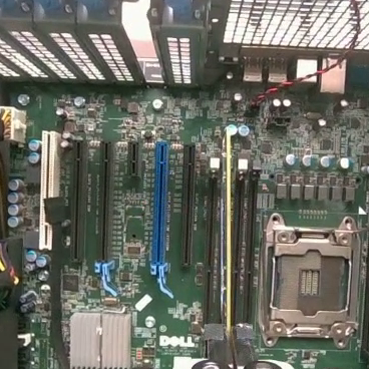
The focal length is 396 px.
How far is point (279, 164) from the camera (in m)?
0.300
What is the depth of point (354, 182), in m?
0.301
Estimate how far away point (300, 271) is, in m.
0.301
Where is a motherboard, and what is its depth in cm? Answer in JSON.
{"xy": [135, 317], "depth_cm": 30.3}
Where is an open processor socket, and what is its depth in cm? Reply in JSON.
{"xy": [309, 283], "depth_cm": 30.2}
